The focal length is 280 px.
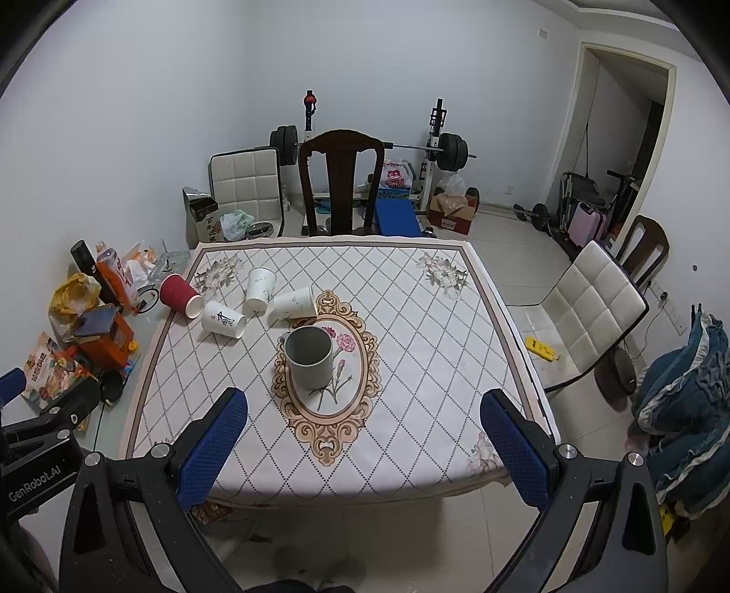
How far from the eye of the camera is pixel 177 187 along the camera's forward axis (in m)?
0.974

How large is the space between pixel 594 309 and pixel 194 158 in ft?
6.338

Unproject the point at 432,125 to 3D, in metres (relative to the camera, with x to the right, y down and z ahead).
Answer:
(0.557, -1.453, 1.821)

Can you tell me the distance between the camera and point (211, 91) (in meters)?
1.039

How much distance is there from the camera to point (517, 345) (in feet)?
2.002

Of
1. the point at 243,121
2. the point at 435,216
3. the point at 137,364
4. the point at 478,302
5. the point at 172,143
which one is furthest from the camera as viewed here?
the point at 435,216

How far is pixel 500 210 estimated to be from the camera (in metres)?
2.667

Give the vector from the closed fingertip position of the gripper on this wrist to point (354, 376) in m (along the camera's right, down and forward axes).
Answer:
(-0.016, 0.094, 0.416)

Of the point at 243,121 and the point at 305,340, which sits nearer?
the point at 305,340

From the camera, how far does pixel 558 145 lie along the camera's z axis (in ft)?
6.763

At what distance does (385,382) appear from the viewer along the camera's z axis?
53.8 centimetres

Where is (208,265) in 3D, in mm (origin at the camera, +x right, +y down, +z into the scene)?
(-463, -135, 750)

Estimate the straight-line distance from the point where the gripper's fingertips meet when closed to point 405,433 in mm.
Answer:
395

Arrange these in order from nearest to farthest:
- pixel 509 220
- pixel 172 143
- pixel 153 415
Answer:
pixel 153 415
pixel 172 143
pixel 509 220

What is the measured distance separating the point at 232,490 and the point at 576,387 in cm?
176.6

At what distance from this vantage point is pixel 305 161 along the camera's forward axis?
3.908 ft

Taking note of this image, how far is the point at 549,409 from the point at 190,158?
1.675 meters

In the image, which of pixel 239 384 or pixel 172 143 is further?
pixel 172 143

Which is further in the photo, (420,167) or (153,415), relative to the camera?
(420,167)

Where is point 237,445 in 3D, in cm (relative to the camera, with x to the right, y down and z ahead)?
(-22.5, 24.4, 42.9)

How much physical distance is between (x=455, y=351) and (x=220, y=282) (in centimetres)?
62.9

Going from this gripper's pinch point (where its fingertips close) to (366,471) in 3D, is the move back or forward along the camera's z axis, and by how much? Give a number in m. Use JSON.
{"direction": "forward", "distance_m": 0.289}

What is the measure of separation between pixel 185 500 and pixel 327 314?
58.9cm

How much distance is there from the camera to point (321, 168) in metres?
2.235

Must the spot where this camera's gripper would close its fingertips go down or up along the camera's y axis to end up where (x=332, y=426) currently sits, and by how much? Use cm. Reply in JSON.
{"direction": "down", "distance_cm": 17.2}

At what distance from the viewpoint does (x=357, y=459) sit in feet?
1.422

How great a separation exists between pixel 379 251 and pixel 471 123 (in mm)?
2141
